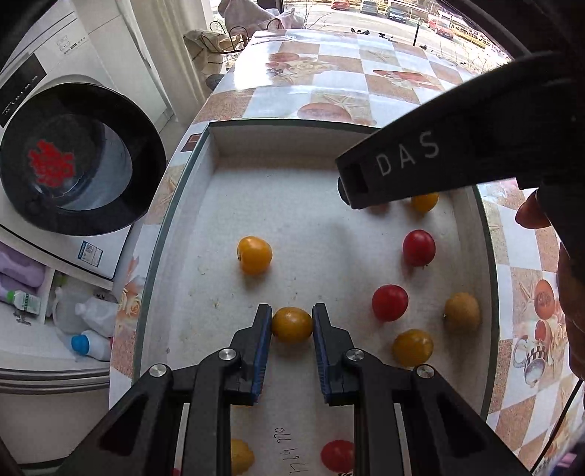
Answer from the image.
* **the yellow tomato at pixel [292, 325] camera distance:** 10.8 cm
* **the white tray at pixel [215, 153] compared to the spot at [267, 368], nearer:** the spot at [267, 368]
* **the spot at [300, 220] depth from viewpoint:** 15.6 cm
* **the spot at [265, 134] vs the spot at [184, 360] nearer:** the spot at [184, 360]
